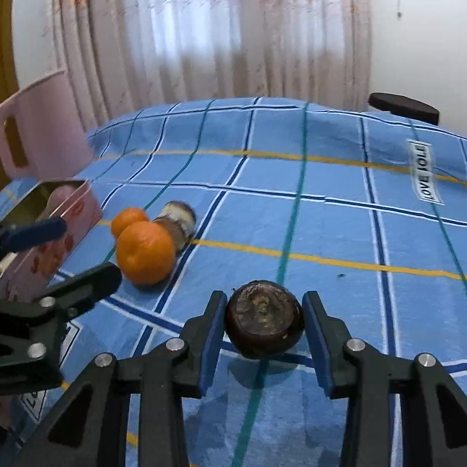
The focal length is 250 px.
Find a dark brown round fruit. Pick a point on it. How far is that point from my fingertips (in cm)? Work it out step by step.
Where the fingertips would meet: pixel (264, 301), depth ≈ 12.9 cm
Dark brown round fruit: pixel (264, 325), depth ≈ 10.5 cm
Forward = object depth - fingertip depth = 10.5 - 12.9 = -2.4 cm
Right of the fingertips ≈ 0.0 cm
Down from the fingertips ≈ 0.4 cm
Straight-line distance = √(forward² + right² + down²) = √((-2.4)² + 0.0² + 0.4²) = 2.4 cm
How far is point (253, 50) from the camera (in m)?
1.061
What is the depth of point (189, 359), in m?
0.073
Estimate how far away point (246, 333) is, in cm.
10.3
